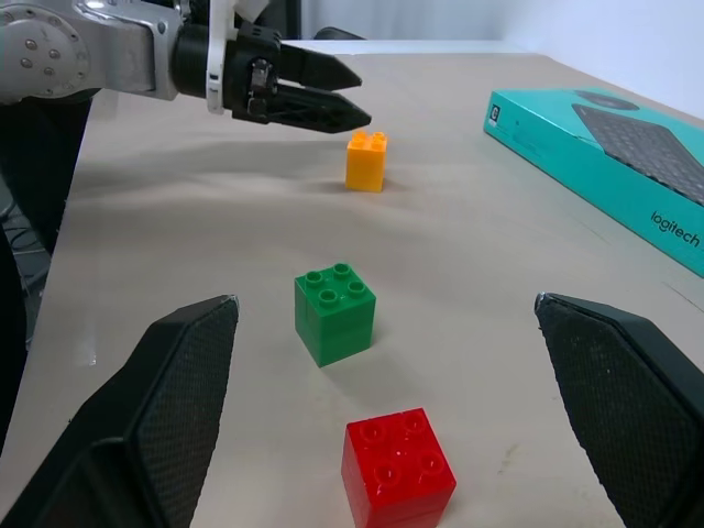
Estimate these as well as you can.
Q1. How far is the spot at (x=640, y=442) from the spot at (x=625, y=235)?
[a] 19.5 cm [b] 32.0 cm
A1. b

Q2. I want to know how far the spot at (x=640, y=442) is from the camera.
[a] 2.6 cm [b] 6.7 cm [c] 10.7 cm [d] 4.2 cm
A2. b

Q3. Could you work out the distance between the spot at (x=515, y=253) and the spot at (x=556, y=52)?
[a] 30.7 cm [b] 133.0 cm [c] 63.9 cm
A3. c

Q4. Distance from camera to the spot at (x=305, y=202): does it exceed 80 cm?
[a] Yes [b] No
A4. b

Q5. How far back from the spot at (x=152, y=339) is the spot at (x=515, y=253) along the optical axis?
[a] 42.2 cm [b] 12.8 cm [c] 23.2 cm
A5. c

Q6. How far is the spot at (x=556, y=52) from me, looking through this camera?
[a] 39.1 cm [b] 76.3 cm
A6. b

